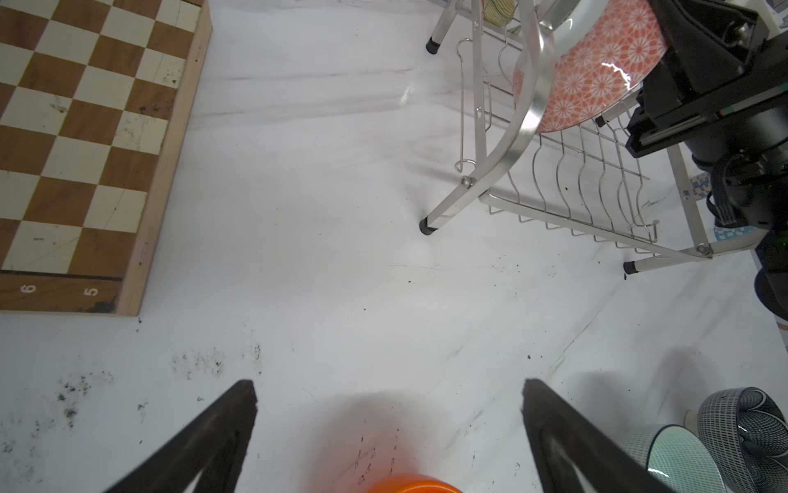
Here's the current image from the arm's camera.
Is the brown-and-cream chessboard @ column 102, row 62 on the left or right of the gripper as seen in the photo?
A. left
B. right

A

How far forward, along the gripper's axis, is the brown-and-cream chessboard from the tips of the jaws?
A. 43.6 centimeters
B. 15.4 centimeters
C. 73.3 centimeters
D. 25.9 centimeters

B

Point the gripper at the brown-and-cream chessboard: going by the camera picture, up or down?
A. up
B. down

A

